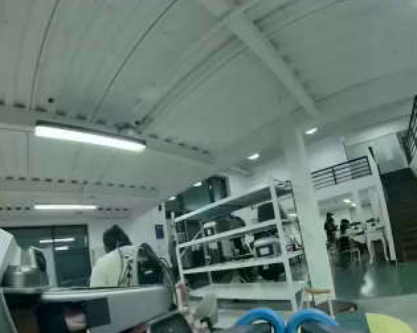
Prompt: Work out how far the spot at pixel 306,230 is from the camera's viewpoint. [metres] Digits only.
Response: 2.05

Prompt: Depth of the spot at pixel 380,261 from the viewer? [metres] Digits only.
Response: 2.60

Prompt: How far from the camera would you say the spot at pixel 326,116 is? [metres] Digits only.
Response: 2.21

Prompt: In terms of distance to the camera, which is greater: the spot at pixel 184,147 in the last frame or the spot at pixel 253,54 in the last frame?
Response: spot at pixel 184,147 in the last frame

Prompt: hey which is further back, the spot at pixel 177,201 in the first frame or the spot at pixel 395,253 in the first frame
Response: spot at pixel 177,201 in the first frame

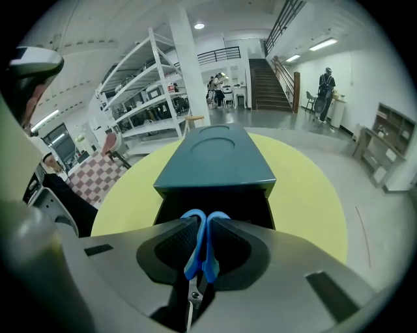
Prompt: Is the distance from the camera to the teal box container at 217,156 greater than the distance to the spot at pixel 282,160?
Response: No.

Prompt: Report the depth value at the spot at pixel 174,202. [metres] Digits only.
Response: 0.13

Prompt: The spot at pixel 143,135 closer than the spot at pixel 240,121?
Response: No.

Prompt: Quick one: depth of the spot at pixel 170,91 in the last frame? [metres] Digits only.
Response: 1.08

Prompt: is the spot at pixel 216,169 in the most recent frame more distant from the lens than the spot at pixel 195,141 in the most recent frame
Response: No.

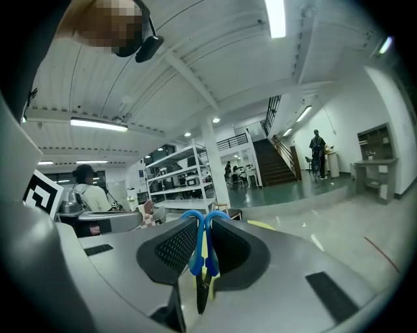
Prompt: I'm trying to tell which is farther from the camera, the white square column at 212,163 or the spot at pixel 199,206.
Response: white square column at 212,163

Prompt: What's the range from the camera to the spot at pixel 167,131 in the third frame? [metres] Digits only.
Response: 2.82

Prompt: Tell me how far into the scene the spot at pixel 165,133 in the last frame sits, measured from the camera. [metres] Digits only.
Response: 2.82

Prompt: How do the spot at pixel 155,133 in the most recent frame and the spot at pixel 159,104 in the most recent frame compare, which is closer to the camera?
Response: spot at pixel 159,104 in the most recent frame

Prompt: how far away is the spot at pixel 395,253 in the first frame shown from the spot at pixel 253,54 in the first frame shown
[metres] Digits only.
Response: 3.77

